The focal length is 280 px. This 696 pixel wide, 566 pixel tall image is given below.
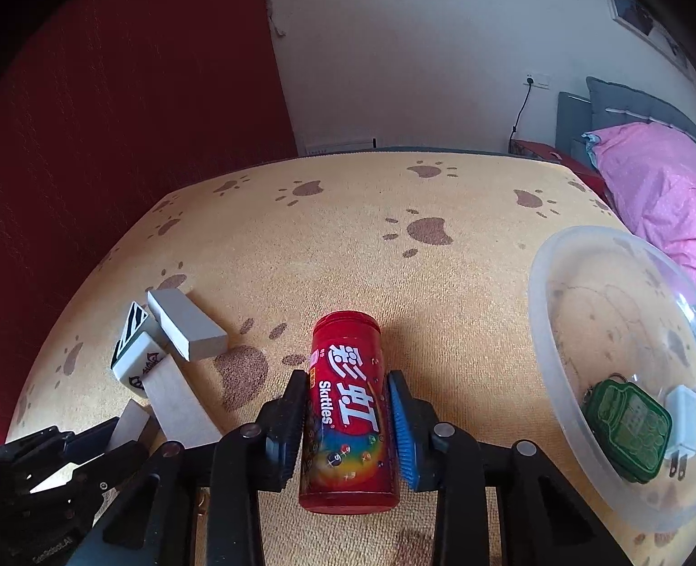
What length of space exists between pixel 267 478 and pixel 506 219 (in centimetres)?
26.3

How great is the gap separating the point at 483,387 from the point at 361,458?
0.079 meters

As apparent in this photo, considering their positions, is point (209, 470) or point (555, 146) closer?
point (209, 470)

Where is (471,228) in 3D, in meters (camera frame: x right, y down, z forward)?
(0.105, -0.048, 0.220)

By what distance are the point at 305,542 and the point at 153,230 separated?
0.435 metres

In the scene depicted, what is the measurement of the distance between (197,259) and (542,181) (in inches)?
16.61

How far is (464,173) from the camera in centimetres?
30.5

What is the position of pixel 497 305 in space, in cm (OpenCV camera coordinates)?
(9.5, 1.3, 15.9)

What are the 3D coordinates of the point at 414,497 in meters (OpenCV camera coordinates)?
(0.028, 0.090, 0.091)

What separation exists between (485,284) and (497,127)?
1.511 metres

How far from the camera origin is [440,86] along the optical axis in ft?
3.686

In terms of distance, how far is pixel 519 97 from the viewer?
104.2cm

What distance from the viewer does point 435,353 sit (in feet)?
0.467

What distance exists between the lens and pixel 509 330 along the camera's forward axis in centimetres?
14.4

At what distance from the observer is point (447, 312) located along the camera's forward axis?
6.34 inches

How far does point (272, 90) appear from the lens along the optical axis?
1101 mm

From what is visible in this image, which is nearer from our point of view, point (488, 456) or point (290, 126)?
point (488, 456)

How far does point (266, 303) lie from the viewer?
0.189 meters

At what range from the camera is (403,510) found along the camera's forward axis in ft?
0.287

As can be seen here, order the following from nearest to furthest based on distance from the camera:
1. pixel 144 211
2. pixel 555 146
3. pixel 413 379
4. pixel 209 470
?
pixel 209 470
pixel 413 379
pixel 144 211
pixel 555 146

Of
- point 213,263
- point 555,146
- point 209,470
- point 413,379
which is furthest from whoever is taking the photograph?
point 555,146

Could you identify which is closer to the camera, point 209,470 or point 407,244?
point 209,470

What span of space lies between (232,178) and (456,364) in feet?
1.469
